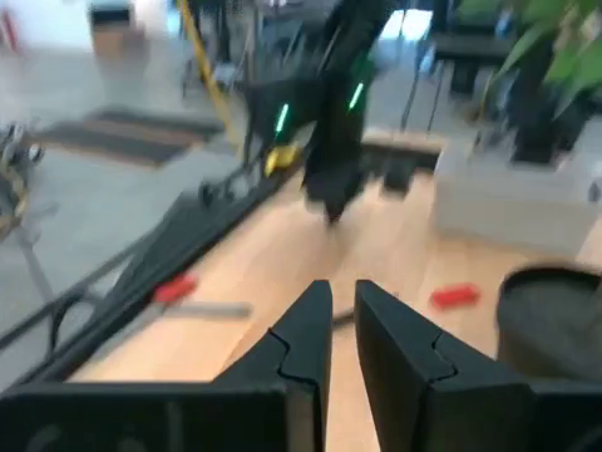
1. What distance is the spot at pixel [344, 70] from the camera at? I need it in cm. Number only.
38
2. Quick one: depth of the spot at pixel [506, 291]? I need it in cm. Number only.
31
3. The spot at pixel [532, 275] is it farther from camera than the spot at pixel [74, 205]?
No
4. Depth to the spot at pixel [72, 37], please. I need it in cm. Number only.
557
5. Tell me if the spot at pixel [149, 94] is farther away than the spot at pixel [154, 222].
Yes
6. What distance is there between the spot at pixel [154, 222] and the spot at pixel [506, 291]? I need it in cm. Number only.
217
